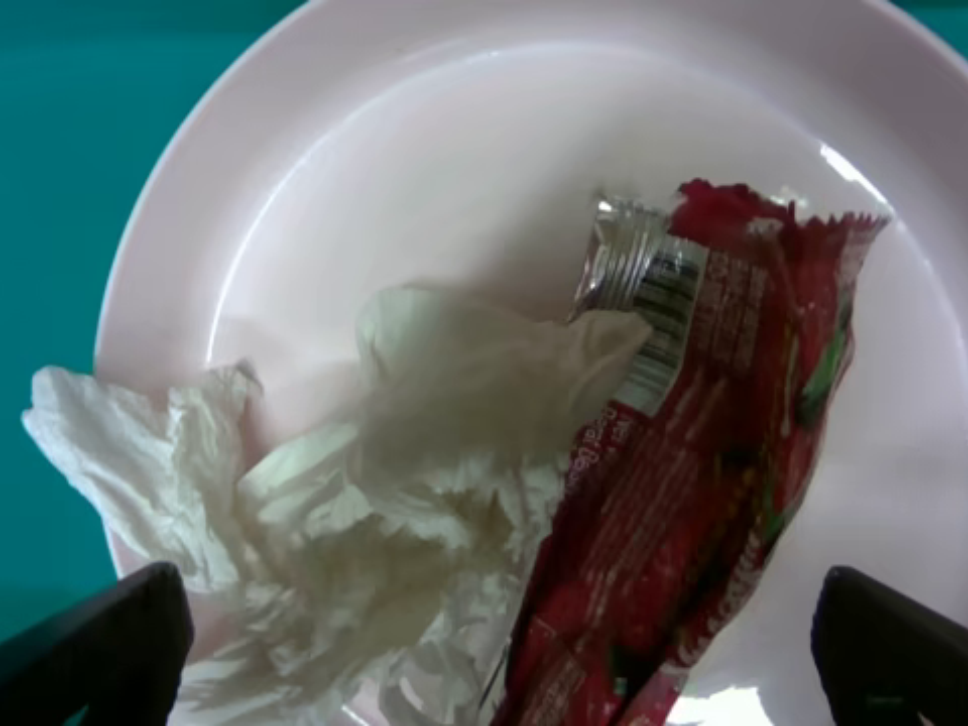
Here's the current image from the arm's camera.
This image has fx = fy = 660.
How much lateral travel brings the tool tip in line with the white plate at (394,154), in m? 0.022 meters to the left
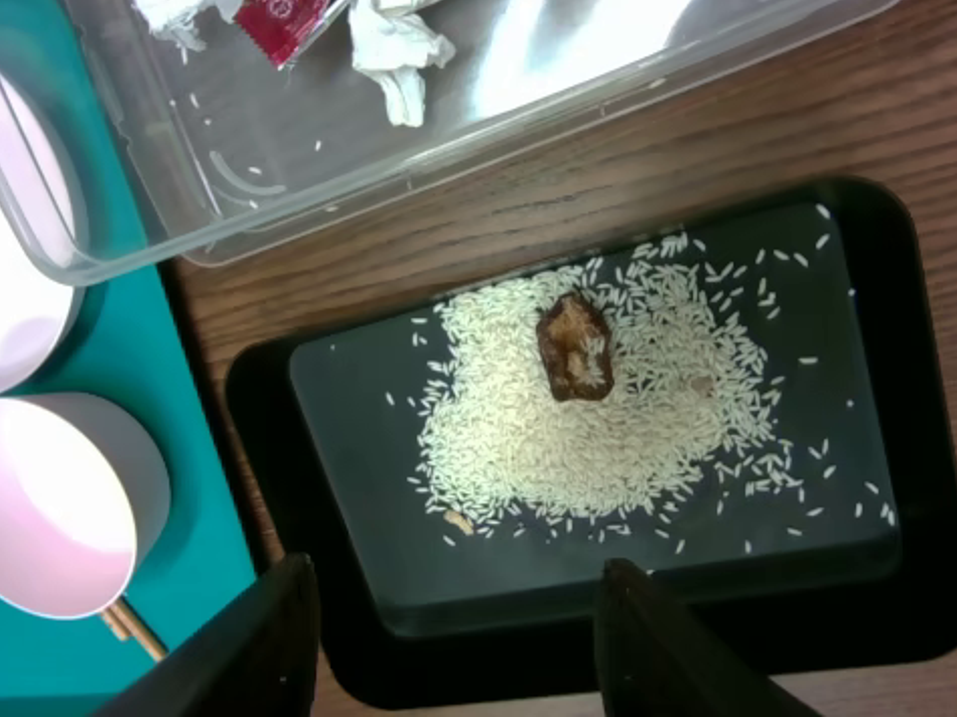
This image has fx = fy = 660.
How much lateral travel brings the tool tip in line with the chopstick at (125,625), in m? 0.196 meters to the left
